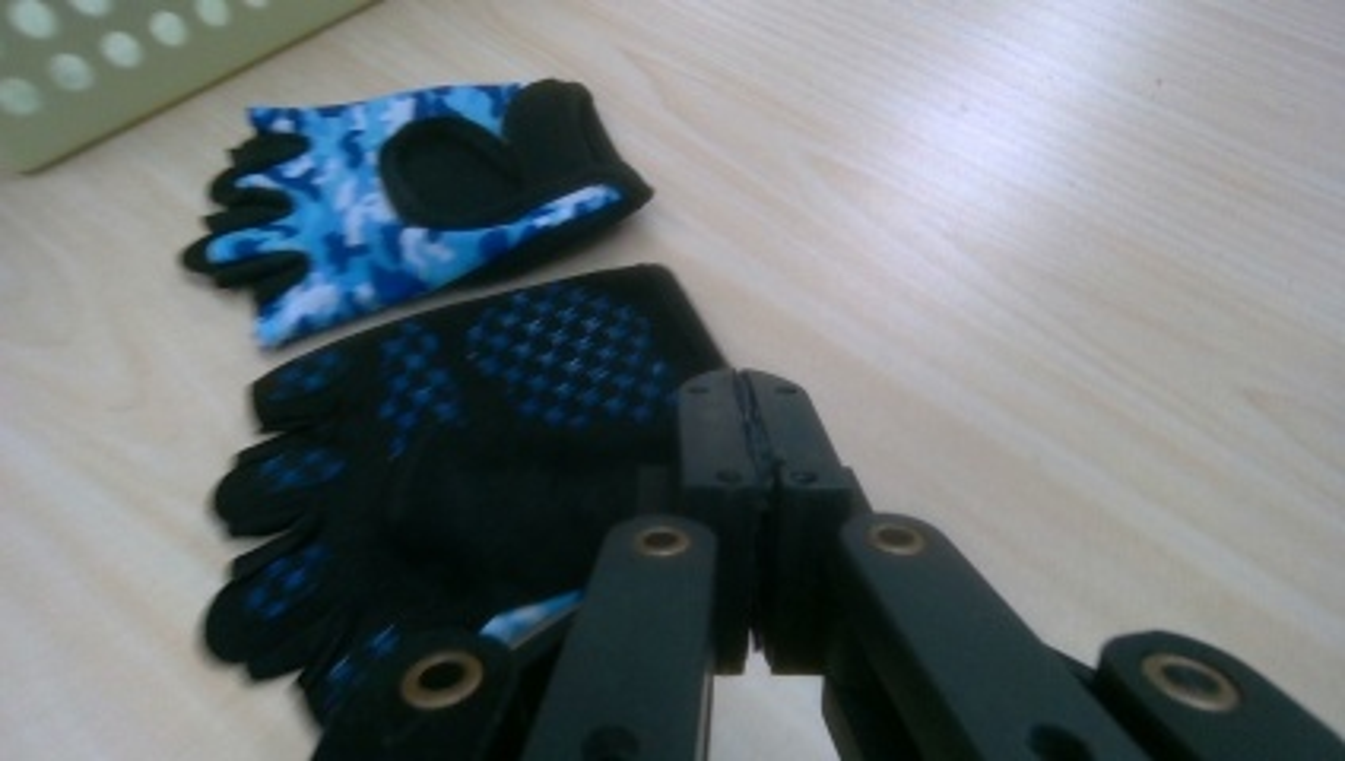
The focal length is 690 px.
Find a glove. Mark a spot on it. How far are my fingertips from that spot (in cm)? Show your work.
Where the fingertips would meet: pixel (725, 420), depth ≈ 11.2 cm
Glove: pixel (394, 195), depth ≈ 19.6 cm
Forward = object depth − fingertip depth = 19.6 − 11.2 = 8.4 cm
Right of the fingertips ≈ -8.7 cm
Down from the fingertips ≈ -5.9 cm
Total distance = √(forward² + right² + down²) = √(8.4² + (-8.7)² + (-5.9)²) = 13.5 cm
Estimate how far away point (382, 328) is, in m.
0.170
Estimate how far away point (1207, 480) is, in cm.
18.2
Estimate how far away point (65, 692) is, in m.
0.133
